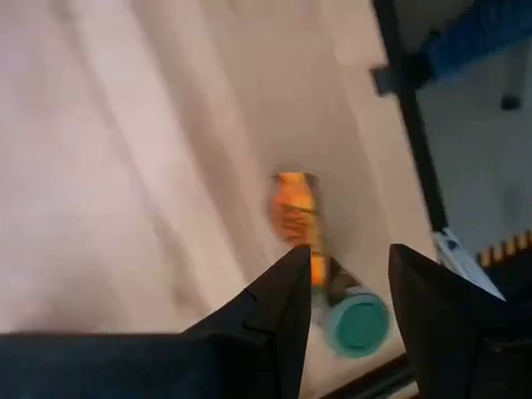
If the photo were rotated 90 degrees clockwise, which would be further right: the green-lidded jar at pixel (356, 323) or the flat orange packet at pixel (295, 211)?
a: the flat orange packet b: the green-lidded jar
a: the flat orange packet
If y grows downward from the top of the photo, does the flat orange packet at pixel (295, 211) have a bigger y than the green-lidded jar at pixel (356, 323)?
a: no b: yes
a: no
